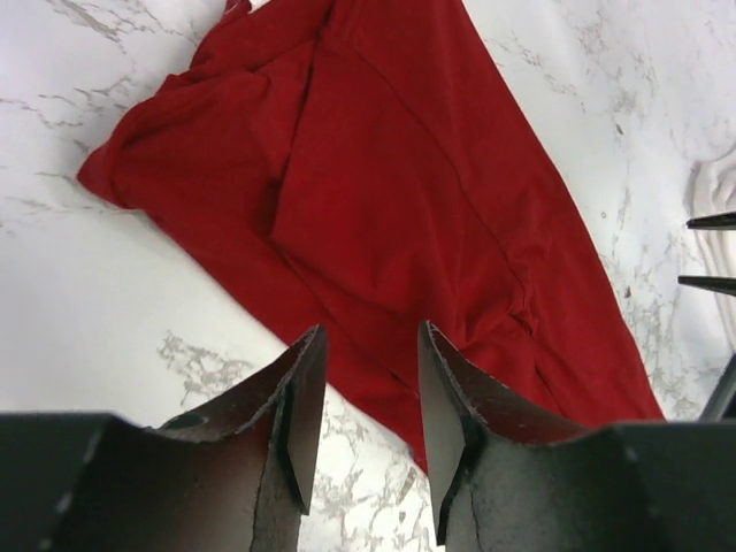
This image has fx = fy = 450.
1. What is the true 3D distance from the surface at (332, 270) to the surface at (383, 414)? Answer in a sentence.
It comes to 100 mm.
2. need distance the surface at (626, 248) to the surface at (495, 308)
Tell me briefly.
Approximately 202 mm.
3. Can you tell me which is farther away, the surface at (626, 248) or the surface at (495, 308)? Answer in a sentence.
The surface at (626, 248) is deeper.
4. how much farther is the surface at (383, 414) compared to the surface at (177, 397)
Tell me briefly.
Around 59 mm deeper.
5. Depth-wise, the surface at (332, 270) or the surface at (717, 298): which comes first? Answer in a sentence.
Pretty sure it's the surface at (332, 270).
6. I'd like to know the distance between the surface at (717, 298) and the surface at (403, 465). Answer in a sentence.
The distance is about 459 mm.
7. Estimate the distance from the camera to the surface at (403, 465). Tell me briefly.
Around 303 mm.
